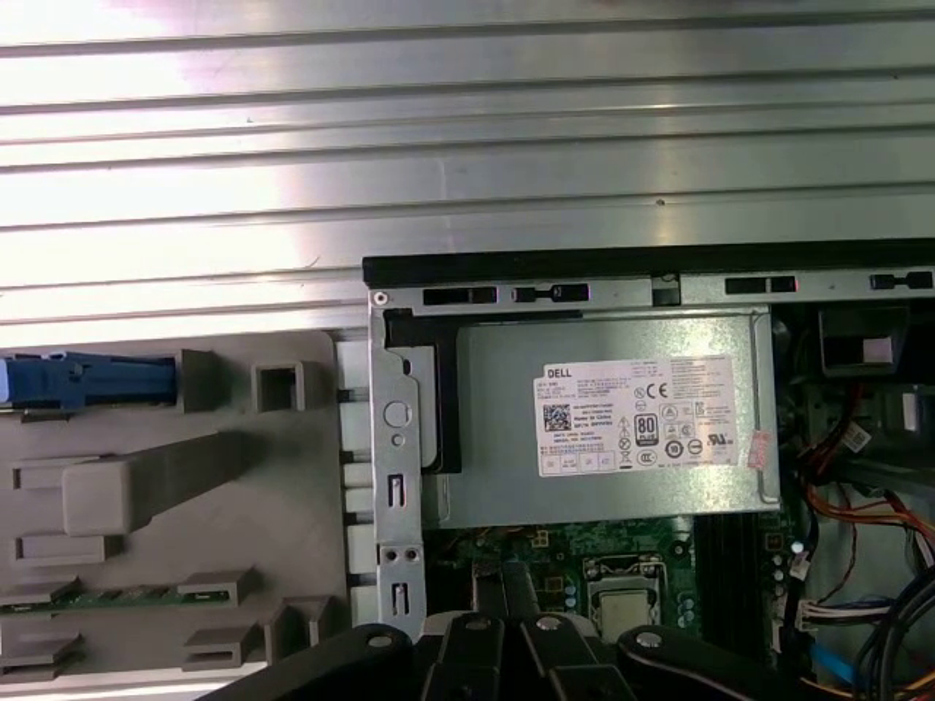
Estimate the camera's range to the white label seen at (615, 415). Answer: 22.0 centimetres
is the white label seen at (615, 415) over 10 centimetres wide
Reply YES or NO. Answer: NO
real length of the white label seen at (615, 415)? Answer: 7.6 centimetres
